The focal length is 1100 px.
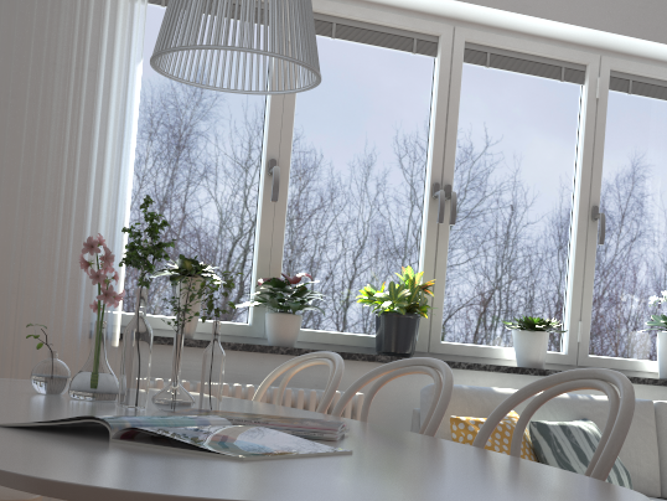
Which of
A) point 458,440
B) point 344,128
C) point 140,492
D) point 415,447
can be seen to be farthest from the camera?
point 344,128

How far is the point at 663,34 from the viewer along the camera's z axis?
5084 mm

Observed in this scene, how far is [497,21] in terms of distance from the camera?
4953mm

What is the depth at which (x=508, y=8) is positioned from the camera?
4811 mm

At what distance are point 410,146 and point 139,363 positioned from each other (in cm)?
296

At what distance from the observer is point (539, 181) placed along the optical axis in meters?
5.11

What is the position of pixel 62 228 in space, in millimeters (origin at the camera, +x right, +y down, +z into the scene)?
(-985, -78, 3997)

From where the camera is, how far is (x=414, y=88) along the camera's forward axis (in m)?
4.91

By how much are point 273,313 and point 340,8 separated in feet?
4.46

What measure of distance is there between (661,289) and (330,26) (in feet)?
6.65

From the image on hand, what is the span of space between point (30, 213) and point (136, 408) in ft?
6.71

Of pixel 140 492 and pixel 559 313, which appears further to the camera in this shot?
pixel 559 313

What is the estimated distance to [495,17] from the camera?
491 centimetres

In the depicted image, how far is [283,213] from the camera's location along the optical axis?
15.2 ft

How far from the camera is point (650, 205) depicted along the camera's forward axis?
17.4 ft

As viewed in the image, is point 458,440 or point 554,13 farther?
point 554,13

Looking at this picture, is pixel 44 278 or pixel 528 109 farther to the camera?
pixel 528 109

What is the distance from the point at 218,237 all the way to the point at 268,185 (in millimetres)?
301

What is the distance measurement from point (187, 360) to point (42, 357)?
1.84 ft

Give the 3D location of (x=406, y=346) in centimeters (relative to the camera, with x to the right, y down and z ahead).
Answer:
(30, 40, 454)

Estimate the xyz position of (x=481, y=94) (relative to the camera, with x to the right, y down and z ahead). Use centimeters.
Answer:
(67, -70, 503)

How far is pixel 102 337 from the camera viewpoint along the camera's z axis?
2274 mm

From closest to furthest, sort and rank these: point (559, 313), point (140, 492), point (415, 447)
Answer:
point (140, 492)
point (415, 447)
point (559, 313)
